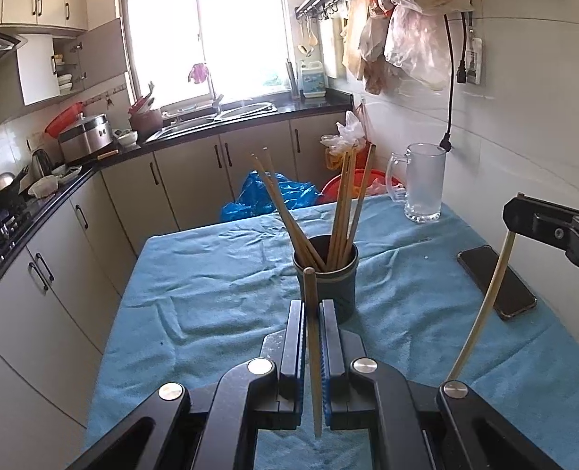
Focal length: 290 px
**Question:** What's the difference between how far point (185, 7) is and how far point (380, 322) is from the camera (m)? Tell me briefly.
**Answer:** Depth-wise, point (185, 7) exceeds point (380, 322) by 1.07 metres.

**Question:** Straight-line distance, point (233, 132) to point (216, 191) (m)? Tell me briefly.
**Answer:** The actual distance between point (233, 132) and point (216, 191) is close to 0.34 metres.

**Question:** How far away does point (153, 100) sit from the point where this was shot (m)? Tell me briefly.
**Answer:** Point (153, 100) is at a depth of 1.53 metres.

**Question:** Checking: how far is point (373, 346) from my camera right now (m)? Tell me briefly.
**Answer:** The depth of point (373, 346) is 0.35 metres.

